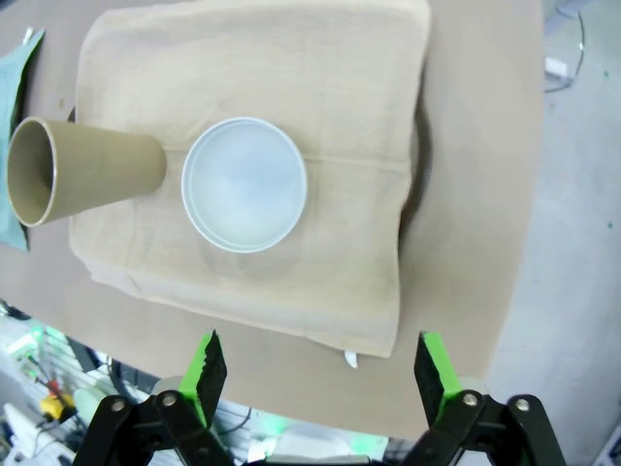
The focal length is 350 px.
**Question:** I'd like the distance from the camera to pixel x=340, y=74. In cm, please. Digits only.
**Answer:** 30.3

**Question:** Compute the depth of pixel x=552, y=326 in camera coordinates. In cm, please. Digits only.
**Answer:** 115.9

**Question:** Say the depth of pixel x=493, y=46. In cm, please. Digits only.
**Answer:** 26.9

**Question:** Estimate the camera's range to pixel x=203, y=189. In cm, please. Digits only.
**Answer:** 31.2

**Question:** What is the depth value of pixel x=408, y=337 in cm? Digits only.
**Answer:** 34.1

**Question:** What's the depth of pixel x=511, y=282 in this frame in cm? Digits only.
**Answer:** 30.9

